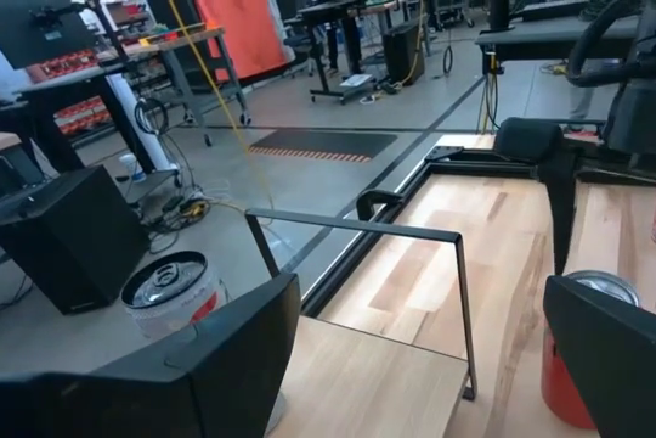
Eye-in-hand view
If I drag the red can seen at x=563, y=400 straight toward the white can seen at x=174, y=291, which way does it move in the image, left or right?
Left

Which side should I shove the white can seen at x=174, y=291 from, left or right, so it slides out of the frame across the closer side edge?
Right

